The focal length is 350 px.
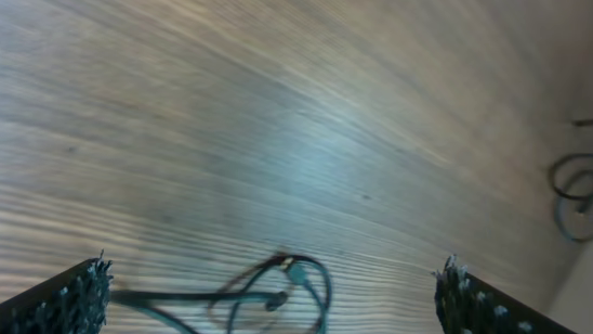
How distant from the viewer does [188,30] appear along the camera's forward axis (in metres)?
0.209

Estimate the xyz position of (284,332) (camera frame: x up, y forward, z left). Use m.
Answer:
(-0.165, 0.355, 0.013)

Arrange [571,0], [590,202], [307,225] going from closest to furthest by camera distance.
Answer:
[307,225] → [571,0] → [590,202]

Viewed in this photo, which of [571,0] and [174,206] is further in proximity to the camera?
[571,0]

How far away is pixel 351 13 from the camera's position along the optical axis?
0.266m

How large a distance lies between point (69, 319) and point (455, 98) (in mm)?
376

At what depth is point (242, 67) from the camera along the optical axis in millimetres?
236

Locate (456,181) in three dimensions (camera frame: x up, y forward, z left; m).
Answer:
(-0.017, 0.422, -0.187)

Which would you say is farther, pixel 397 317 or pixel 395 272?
pixel 397 317

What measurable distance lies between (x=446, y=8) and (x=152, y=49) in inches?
10.20

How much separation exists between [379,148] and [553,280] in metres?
0.644

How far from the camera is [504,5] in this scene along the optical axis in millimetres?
360

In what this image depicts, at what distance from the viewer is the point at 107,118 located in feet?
0.661

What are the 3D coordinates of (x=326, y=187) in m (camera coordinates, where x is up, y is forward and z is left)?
(-0.018, 0.315, -0.026)

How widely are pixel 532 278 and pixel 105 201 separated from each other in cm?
73.7

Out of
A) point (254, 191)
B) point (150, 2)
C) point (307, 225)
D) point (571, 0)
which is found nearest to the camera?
point (150, 2)

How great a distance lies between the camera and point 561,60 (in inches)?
17.88

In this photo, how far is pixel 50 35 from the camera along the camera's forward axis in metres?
0.173

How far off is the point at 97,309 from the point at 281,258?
0.771ft

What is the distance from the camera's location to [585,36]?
1.530 ft

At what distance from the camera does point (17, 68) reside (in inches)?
6.72

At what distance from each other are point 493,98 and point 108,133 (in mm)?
395

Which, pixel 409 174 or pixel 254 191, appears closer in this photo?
pixel 254 191
